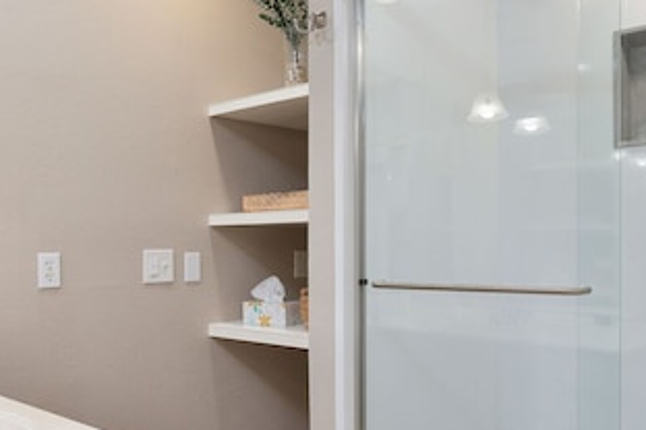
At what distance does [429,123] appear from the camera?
212cm

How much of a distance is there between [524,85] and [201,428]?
176 centimetres

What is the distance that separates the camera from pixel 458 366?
2164 millimetres

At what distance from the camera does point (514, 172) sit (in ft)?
6.74

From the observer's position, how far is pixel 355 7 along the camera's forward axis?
2.00 m

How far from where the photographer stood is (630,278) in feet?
6.46

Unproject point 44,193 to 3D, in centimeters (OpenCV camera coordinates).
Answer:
(-88, -6, 213)

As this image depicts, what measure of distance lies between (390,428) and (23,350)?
3.88 ft

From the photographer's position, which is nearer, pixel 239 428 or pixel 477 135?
pixel 477 135

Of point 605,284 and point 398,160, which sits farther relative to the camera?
point 398,160

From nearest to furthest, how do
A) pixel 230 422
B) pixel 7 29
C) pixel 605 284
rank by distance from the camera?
pixel 605 284 → pixel 7 29 → pixel 230 422

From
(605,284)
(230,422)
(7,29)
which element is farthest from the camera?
(230,422)

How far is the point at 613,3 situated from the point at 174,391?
78.3 inches

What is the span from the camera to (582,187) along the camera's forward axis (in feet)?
5.84

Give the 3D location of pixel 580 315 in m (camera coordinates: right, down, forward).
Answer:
(0.76, 0.29, 1.78)

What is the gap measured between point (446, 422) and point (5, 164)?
5.45 ft

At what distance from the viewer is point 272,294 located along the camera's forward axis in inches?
99.3

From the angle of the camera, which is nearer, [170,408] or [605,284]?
[605,284]

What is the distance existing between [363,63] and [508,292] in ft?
2.76

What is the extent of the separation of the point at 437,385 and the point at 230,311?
0.94 metres

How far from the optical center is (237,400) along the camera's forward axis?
264cm

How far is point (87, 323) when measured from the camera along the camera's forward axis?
87.2 inches

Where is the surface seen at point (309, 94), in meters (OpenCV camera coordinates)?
(-0.03, -0.38, 2.05)
